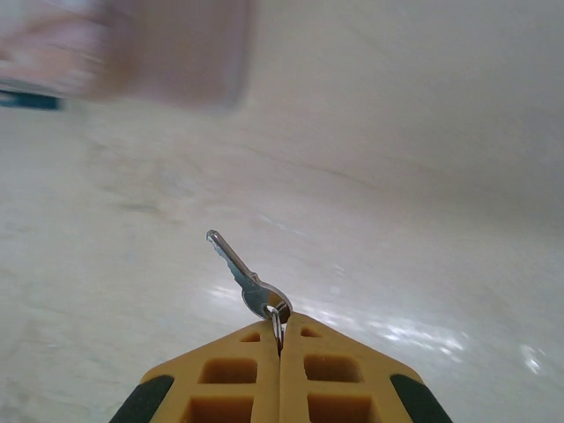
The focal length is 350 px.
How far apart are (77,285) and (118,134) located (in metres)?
0.110

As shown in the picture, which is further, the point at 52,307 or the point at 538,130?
the point at 52,307

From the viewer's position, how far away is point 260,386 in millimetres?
61

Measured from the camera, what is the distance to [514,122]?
5.01 inches

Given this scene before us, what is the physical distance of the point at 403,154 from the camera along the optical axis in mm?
144

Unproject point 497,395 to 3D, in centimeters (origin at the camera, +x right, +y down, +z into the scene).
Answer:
(9.0, 7.7, 14.3)

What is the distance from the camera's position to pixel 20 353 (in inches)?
10.73

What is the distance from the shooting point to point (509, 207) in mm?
132

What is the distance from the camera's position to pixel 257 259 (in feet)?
0.582

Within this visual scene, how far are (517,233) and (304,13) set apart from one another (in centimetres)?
12.6

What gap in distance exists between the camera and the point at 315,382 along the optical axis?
0.062 meters

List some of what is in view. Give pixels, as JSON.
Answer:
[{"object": "silvery key", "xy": [243, 278]}]

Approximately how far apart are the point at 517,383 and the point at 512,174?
8.5 cm

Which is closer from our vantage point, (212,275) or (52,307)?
(212,275)

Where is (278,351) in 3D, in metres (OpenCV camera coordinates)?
(0.000, 0.030, 0.073)

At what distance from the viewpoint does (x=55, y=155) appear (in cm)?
22.4

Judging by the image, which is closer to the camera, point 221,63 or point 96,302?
point 221,63

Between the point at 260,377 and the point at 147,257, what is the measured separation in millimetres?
161
